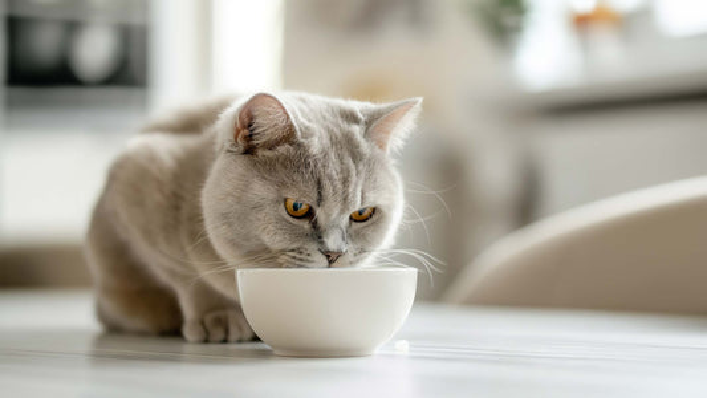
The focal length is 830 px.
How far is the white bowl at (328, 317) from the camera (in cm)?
79.7
